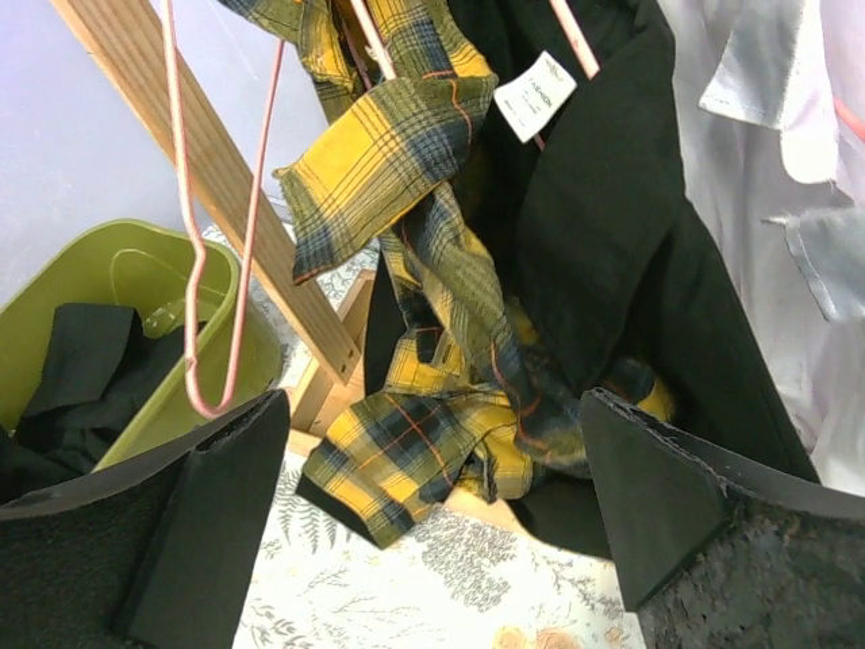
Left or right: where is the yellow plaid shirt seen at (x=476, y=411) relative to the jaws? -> right
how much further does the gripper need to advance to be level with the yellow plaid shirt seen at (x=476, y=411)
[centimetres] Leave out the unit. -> 17.1
